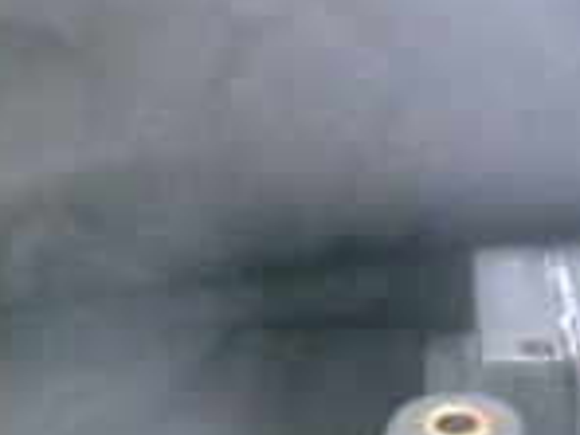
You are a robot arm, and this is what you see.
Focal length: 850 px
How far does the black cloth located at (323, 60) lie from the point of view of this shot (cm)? 12.6
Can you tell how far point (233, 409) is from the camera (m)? 0.116
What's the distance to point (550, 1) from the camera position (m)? 0.125
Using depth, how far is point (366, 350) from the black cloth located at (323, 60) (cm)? 4.2
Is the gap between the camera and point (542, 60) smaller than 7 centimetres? No.
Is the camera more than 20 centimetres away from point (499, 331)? No.
